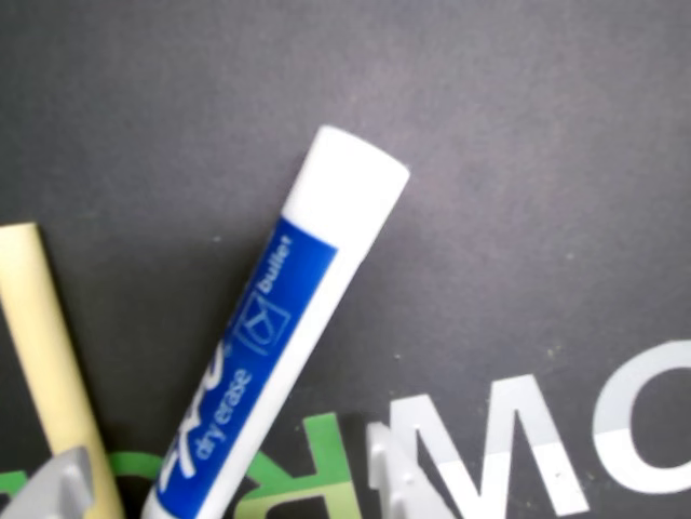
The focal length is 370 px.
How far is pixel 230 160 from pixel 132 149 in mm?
20

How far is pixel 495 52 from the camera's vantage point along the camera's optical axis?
72 millimetres

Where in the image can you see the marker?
(269, 346)

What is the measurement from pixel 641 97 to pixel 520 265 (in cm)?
3.9

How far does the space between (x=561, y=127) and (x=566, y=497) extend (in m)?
0.088

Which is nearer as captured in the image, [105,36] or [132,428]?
[105,36]

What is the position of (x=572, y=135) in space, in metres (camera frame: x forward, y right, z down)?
(0.074, 0.045, -0.026)

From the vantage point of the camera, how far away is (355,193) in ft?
0.205

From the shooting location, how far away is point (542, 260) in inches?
3.15

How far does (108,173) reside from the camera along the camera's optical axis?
78mm

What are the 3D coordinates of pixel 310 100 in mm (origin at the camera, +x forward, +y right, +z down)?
(74, -7, -32)

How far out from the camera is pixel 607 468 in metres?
0.091

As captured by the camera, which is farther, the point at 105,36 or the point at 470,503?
the point at 470,503

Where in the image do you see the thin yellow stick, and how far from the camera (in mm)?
(44,346), 82 mm

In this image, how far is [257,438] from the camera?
0.076m

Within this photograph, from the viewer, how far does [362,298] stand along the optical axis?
83 mm

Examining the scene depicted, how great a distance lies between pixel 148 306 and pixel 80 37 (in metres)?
0.056

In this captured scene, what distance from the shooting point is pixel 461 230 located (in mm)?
79
